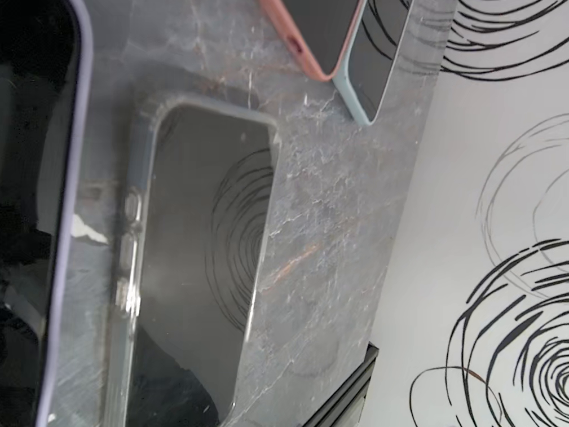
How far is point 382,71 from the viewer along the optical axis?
0.854ft

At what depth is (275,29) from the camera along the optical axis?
168mm

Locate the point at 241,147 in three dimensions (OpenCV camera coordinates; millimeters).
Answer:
(-19, -26, 167)

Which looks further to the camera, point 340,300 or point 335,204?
point 340,300

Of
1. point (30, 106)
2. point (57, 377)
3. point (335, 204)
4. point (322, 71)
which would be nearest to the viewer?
point (30, 106)

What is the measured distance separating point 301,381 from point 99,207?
0.782 ft

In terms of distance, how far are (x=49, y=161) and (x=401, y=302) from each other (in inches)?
19.28

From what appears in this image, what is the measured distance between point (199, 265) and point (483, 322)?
1.421 feet

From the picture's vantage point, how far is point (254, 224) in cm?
19.0

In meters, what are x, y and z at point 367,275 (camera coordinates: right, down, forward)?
(0.087, 0.062, 0.395)

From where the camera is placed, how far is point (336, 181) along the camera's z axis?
10.48 inches

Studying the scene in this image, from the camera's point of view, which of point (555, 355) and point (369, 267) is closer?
point (369, 267)

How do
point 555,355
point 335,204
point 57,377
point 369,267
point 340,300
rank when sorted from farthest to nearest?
point 555,355 → point 369,267 → point 340,300 → point 335,204 → point 57,377

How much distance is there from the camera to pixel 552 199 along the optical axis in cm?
43.5

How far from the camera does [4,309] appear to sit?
97 mm

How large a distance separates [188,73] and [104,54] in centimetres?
3.1

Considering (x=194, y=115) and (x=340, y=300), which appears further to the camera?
(x=340, y=300)

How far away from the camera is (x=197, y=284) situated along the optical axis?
163 millimetres

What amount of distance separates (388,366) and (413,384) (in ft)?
0.13

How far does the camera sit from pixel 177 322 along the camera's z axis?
0.16 m

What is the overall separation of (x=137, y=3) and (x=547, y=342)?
517 mm

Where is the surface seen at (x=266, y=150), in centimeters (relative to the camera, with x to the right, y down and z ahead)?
(-0.9, -2.8, 18.3)

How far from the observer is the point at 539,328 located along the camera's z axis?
439mm
